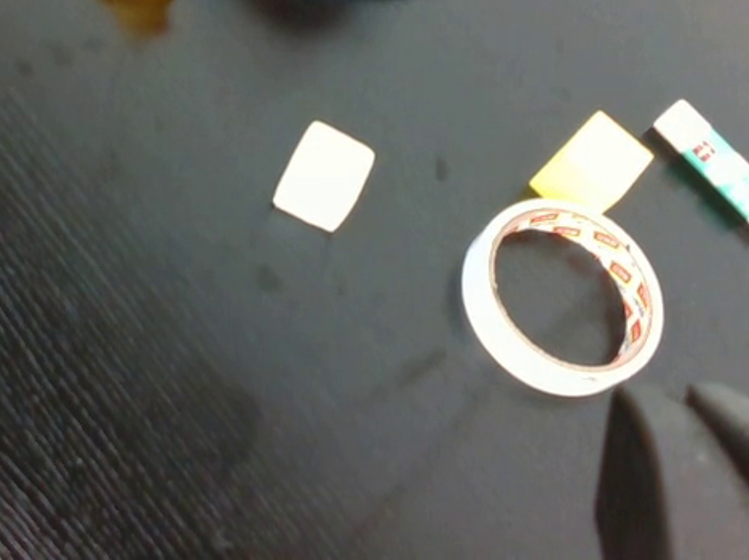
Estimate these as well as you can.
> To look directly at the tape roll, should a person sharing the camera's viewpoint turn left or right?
right
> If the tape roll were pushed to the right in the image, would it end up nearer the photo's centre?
no
